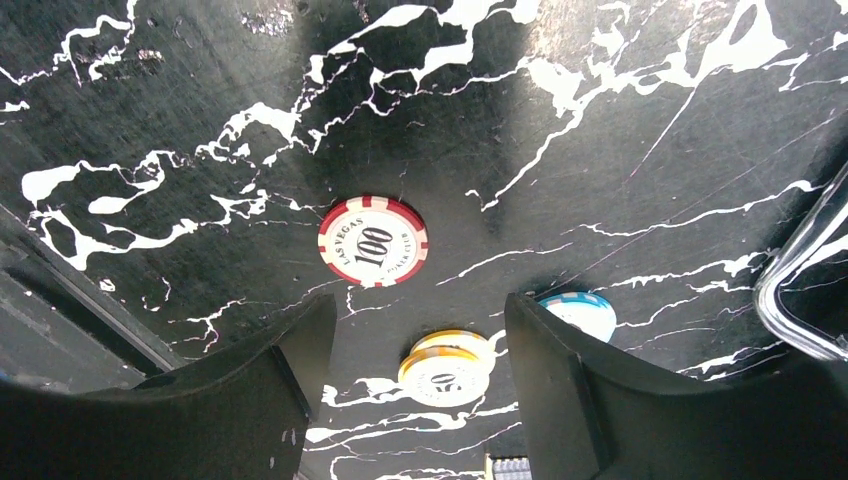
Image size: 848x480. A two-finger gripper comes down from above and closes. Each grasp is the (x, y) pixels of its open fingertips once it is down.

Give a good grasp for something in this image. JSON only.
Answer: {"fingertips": [[377, 368], [516, 362]]}

